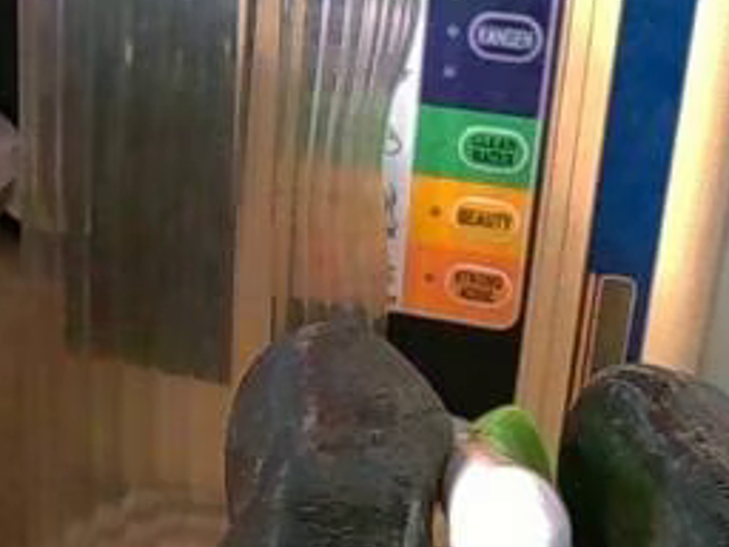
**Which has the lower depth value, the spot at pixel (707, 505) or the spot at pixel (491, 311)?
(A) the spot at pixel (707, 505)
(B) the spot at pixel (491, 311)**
A

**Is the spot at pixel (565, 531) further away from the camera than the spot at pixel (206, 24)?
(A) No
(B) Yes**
A

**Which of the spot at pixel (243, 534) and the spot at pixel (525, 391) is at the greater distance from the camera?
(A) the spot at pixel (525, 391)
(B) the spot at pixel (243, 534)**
A

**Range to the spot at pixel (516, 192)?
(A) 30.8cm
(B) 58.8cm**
A

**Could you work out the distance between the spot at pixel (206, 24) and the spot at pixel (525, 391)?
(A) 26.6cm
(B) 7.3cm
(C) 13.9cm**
C

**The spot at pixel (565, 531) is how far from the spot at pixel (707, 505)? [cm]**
0.9cm

